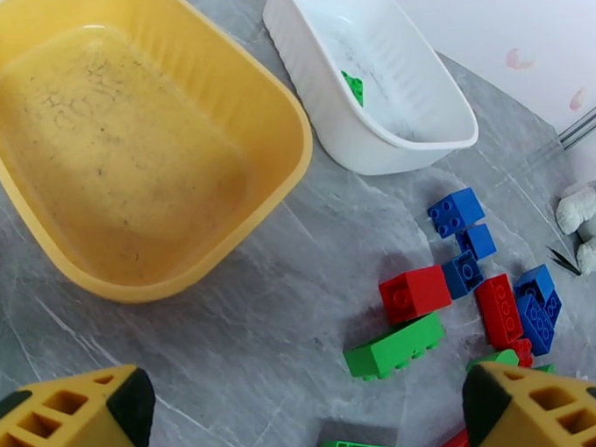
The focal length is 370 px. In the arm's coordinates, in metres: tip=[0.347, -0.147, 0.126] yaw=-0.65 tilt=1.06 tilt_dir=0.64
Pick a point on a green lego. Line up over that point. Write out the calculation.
Green lego: pixel (392, 351)
Spot straight below the gripper: (218, 389)
Error right in the picture ≈ 0.098 m
Error up in the picture ≈ 0.025 m
Picture right, in the arm's axes = (cos(yaw), sin(yaw)) = (cos(-0.65), sin(-0.65)) = (0.796, -0.605)
Picture up, in the arm's axes = (-sin(yaw), cos(yaw)) = (0.605, 0.796)
Move = error right × picture right + error up × picture up = 0.098 × (0.796, -0.605) + 0.025 × (0.605, 0.796) = (0.093, -0.039) m
New position = tip + move = (0.347, -0.147) + (0.093, -0.039) = (0.440, -0.186) m
Length of the move = √(0.093² + (-0.039)²) = 0.101 m
Lined up before moving (within 0.02 m)? 0.101 ≥ 0.02, so no
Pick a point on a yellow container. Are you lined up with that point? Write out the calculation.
Yellow container: pixel (141, 143)
Spot straight below the gripper: (218, 389)
Error right in the picture ≈ -0.070 m
Error up in the picture ≈ 0.145 m
Picture right, in the arm's axes = (cos(yaw), sin(yaw)) = (cos(-0.65), sin(-0.65)) = (0.796, -0.605)
Picture up, in the arm's axes = (-sin(yaw), cos(yaw)) = (0.605, 0.796)
Move = error right × picture right + error up × picture up = -0.070 × (0.796, -0.605) + 0.145 × (0.605, 0.796) = (0.032, 0.158) m
New position = tip + move = (0.347, -0.147) + (0.032, 0.158) = (0.379, 0.011) m
Length of the move = √(0.032² + 0.158²) = 0.161 m
Lined up (within 0.02 m)? 0.161 ≥ 0.02, so no
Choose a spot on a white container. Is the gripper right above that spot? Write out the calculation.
White container: pixel (331, 23)
Spot straight below the gripper: (218, 389)
Error right in the picture ≈ 0.080 m
Error up in the picture ≈ 0.381 m
Picture right, in the arm's axes = (cos(yaw), sin(yaw)) = (cos(-0.65), sin(-0.65)) = (0.796, -0.605)
Picture up, in the arm's axes = (-sin(yaw), cos(yaw)) = (0.605, 0.796)
Move = error right × picture right + error up × picture up = 0.080 × (0.796, -0.605) + 0.381 × (0.605, 0.796) = (0.294, 0.255) m
New position = tip + move = (0.347, -0.147) + (0.294, 0.255) = (0.641, 0.108) m
Length of the move = √(0.294² + 0.255²) = 0.389 m
Lined up (within 0.02 m)? 0.389 ≥ 0.02, so no
